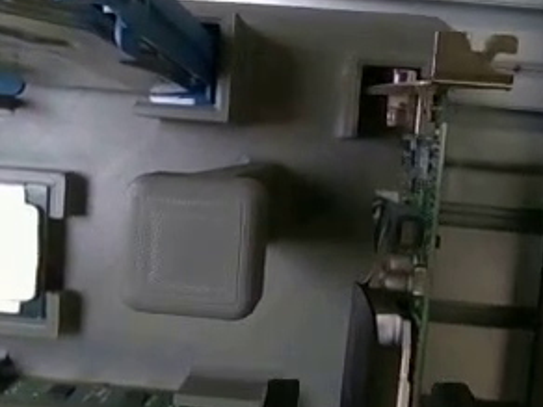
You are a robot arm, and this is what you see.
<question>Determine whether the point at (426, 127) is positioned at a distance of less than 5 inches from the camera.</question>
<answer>No</answer>
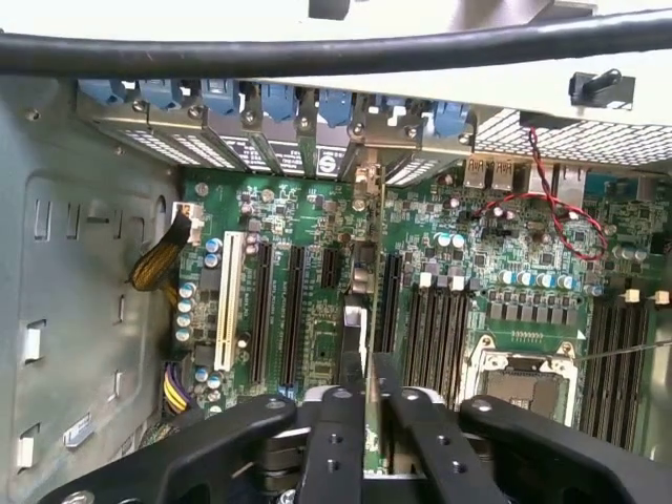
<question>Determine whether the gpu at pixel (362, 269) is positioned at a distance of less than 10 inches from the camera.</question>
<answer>Yes</answer>
